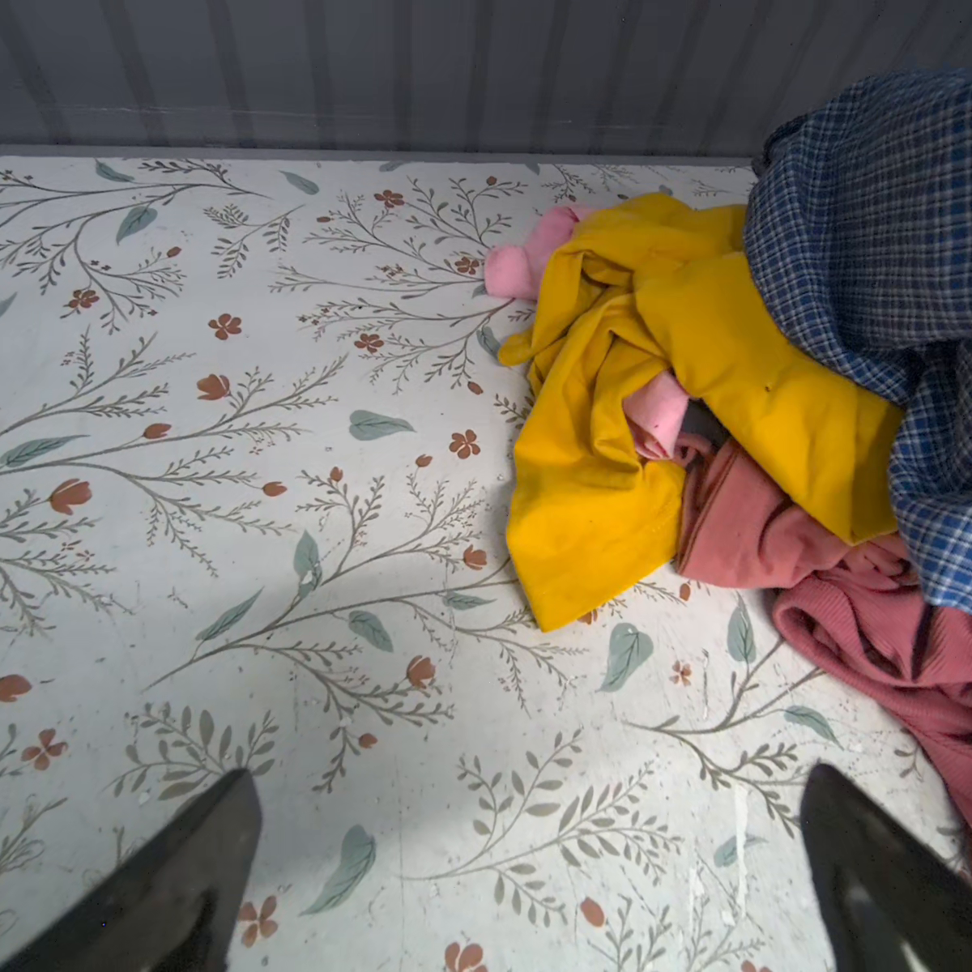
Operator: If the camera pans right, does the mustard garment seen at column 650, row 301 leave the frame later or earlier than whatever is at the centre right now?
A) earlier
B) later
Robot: B) later
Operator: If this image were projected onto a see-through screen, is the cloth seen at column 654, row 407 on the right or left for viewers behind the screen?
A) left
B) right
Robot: A) left
